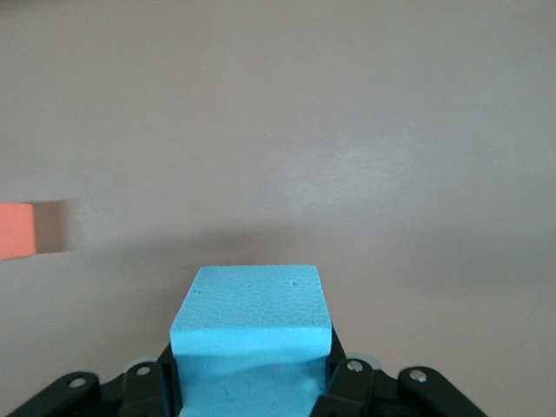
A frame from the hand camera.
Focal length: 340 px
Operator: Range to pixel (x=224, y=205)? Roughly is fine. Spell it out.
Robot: three hundred eighty-three millimetres
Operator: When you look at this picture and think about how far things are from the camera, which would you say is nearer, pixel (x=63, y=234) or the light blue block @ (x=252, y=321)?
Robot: the light blue block @ (x=252, y=321)
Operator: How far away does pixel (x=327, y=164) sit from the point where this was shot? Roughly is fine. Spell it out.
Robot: three hundred eighty millimetres
